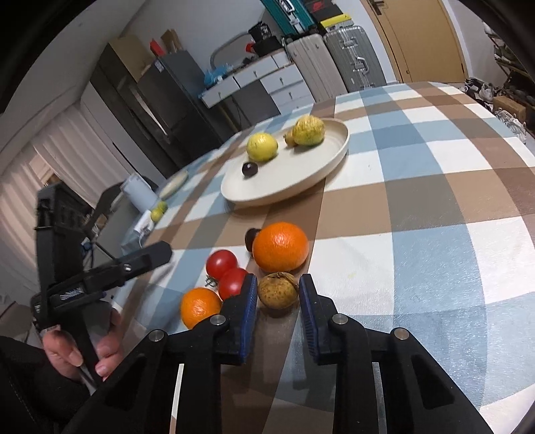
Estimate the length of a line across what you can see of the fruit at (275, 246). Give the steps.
Real size ≈ 4.2 cm
Endpoints: (252, 248), (308, 245)
Size in pixels = √((308 − 252)² + (248 − 245)²) = 56 px
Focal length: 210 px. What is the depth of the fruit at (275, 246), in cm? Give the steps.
Distance = focal length × real size ÷ size in pixels = 210 × 4.2 ÷ 56 = 15.8 cm
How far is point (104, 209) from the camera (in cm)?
136.1
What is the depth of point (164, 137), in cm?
220.1
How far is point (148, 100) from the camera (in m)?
1.717
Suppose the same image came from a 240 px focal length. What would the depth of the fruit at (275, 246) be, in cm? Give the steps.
Distance = focal length × real size ÷ size in pixels = 240 × 4.2 ÷ 56 = 18.0 cm
